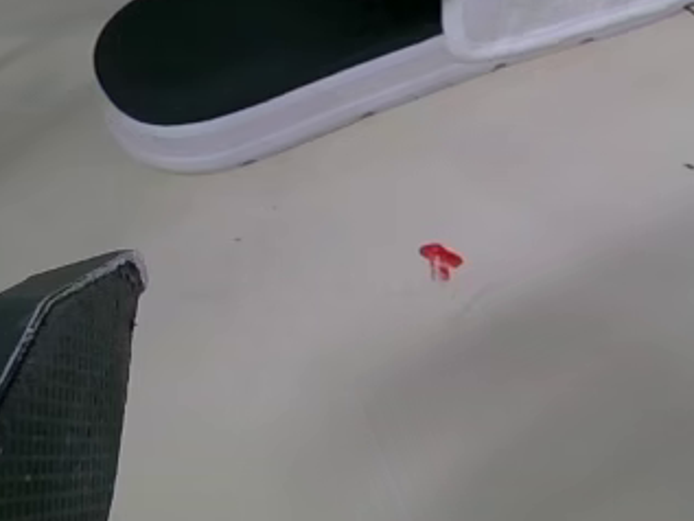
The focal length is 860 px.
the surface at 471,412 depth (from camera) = 21.8 cm
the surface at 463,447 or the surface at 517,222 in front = the surface at 463,447
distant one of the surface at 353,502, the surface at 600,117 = the surface at 600,117
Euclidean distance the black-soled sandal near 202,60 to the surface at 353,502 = 15.5 cm
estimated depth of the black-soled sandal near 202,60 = 28.6 cm
